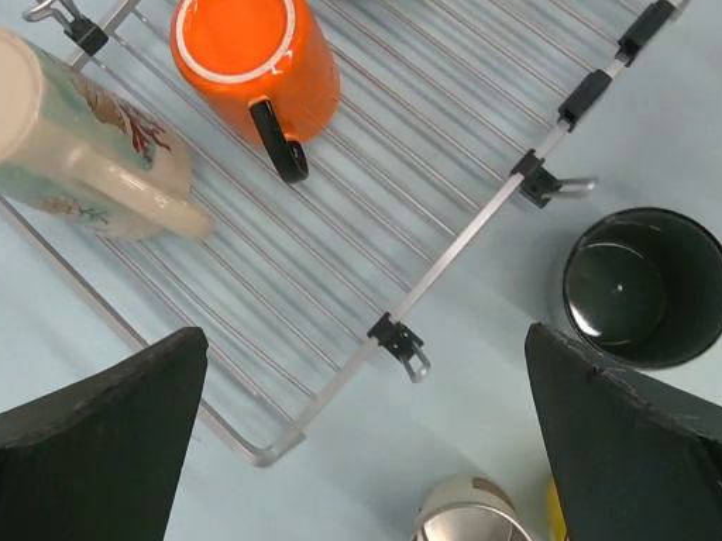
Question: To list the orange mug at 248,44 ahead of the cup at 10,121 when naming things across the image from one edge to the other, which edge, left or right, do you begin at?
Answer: right

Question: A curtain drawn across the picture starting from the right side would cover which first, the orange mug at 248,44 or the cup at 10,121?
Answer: the orange mug

